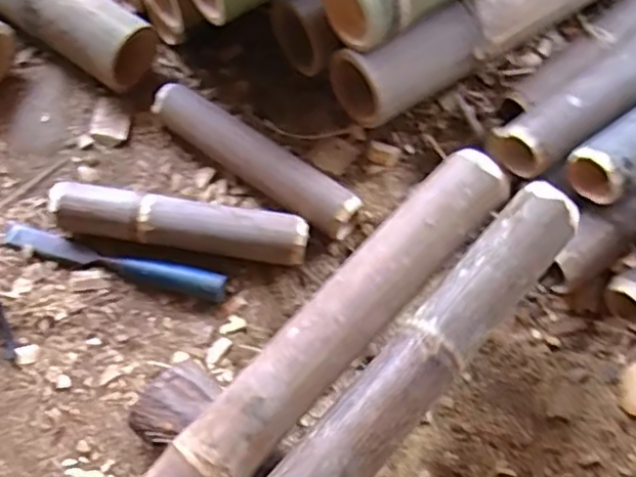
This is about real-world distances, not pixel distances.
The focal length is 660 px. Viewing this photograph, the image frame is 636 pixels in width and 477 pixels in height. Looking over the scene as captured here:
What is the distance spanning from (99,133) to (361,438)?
428 mm

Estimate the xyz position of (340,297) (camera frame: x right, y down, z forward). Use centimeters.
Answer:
(1.7, 4.5, 50.2)

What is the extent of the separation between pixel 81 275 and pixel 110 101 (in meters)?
0.203

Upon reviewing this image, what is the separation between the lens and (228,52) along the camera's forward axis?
0.742m

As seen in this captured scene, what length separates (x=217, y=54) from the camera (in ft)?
2.435

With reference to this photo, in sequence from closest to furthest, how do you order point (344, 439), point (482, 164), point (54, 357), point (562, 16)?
point (344, 439), point (482, 164), point (54, 357), point (562, 16)

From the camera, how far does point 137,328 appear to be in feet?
2.045

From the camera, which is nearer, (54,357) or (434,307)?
(434,307)

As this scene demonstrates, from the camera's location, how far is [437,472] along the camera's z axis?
22.82 inches

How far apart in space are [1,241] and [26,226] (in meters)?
0.026

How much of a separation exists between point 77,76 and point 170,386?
14.71 inches

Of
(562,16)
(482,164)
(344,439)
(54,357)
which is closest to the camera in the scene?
(344,439)

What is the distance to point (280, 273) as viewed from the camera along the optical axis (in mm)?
644

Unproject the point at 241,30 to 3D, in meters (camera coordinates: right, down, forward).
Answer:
(-0.088, -0.239, 0.752)

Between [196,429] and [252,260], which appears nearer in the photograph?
[196,429]

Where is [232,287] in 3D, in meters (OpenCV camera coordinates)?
(-0.083, 0.047, 0.637)

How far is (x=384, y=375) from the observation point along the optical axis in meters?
0.483

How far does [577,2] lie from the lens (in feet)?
2.312

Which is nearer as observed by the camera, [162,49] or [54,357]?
[54,357]

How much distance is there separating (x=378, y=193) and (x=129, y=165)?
0.263m

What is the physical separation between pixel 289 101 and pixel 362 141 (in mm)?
100

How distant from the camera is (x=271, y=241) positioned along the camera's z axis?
608 millimetres

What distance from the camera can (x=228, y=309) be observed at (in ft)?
2.057
